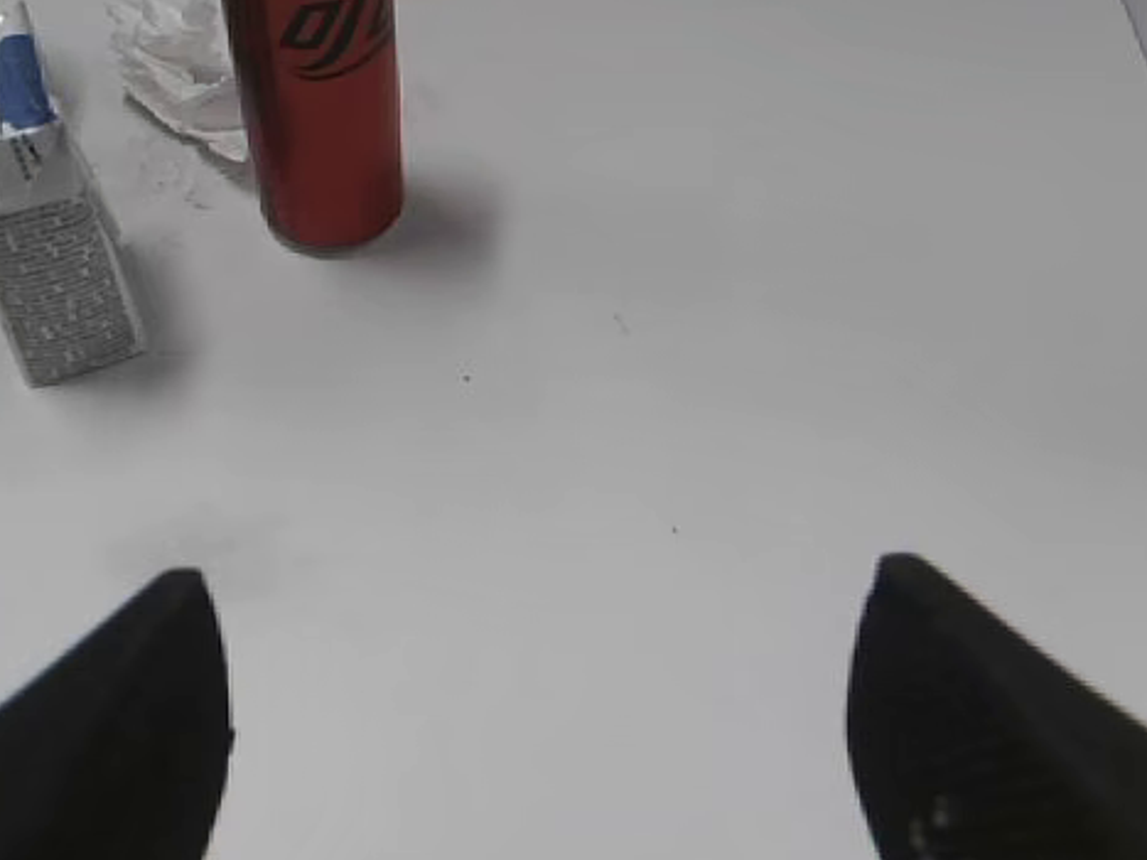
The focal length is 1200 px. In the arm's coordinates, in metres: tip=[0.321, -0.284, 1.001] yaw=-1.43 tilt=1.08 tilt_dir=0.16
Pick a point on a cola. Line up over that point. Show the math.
Cola: pixel (305, 55)
Going straight down, the gripper lands: below the image
Error right in the image ≈ -0.082 m
Error up in the image ≈ 0.291 m
Image right, in the arm's axes = (cos(yaw), sin(yaw)) = (cos(-1.43), sin(-1.43)) = (0.140, -0.990)
Image up, in the arm's axes = (-sin(yaw), cos(yaw)) = (0.990, 0.140)
Move = error right × image right + error up × image up = -0.082 × (0.140, -0.990) + 0.291 × (0.990, 0.140) = (0.277, 0.122) m
Target = tip + move = (0.321, -0.284) + (0.277, 0.122) = (0.598, -0.162) m
Length of the move = √(0.277² + 0.122²) = 0.303 m
Already lined up (within 0.02 m)? 0.303 ≥ 0.02, so no
